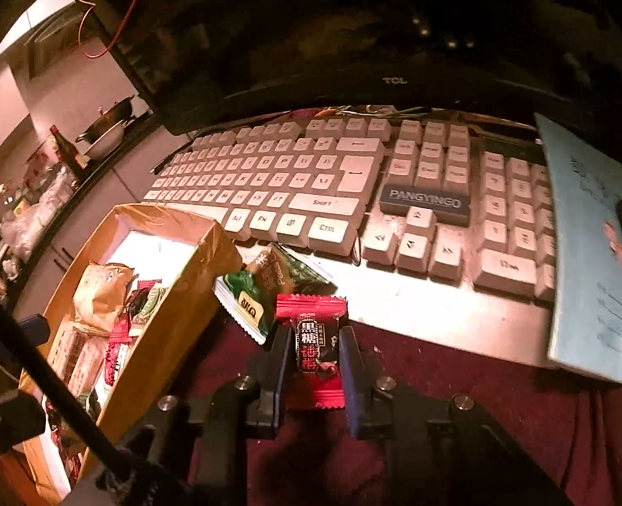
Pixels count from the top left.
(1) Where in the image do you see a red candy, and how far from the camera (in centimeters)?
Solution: (314, 345), 12cm
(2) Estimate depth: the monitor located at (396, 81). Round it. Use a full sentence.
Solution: From where the picture was taken, the monitor located at (396, 81) is about 17cm away.
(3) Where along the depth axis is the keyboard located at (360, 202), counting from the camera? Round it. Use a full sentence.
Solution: The keyboard located at (360, 202) appears at a camera distance of 15cm.
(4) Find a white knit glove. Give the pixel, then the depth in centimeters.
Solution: This image doesn't seem to have a white knit glove in it.
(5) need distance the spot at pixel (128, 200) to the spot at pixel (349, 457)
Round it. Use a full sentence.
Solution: The Euclidean distance from the spot at pixel (128, 200) to the spot at pixel (349, 457) measures 108cm.
